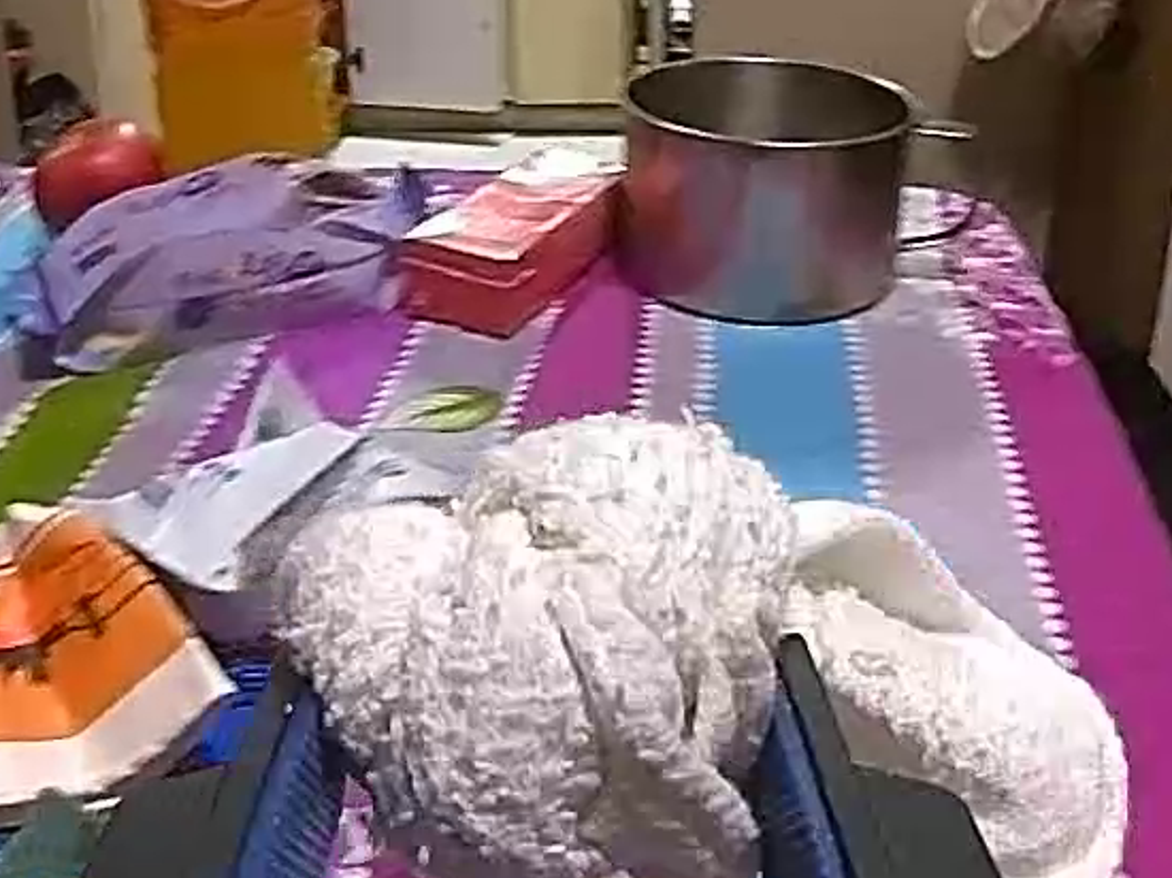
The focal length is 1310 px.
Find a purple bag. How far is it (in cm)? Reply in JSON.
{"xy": [252, 246], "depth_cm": 55.5}
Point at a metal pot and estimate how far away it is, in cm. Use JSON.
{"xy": [761, 169], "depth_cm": 55.1}
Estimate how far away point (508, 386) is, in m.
0.529
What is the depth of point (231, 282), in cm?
55.3
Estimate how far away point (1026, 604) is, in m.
0.397
